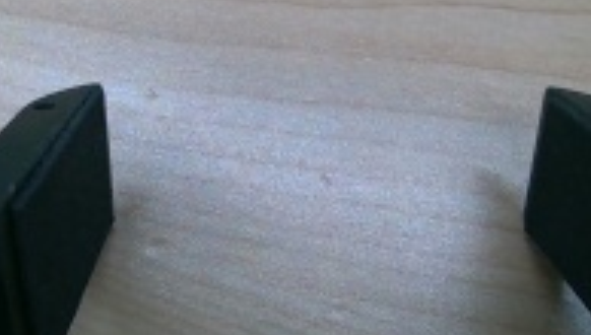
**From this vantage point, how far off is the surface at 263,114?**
Depth: 112 millimeters.

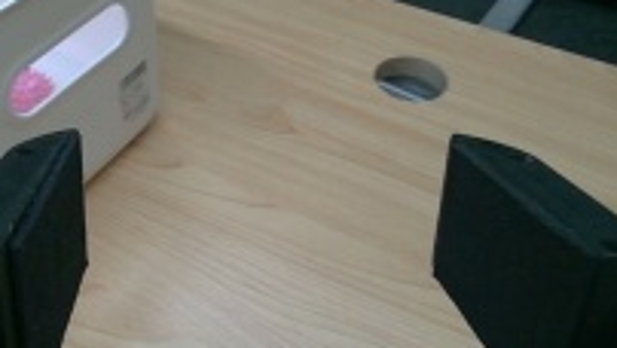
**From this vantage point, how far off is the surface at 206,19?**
Depth: 512 millimeters.

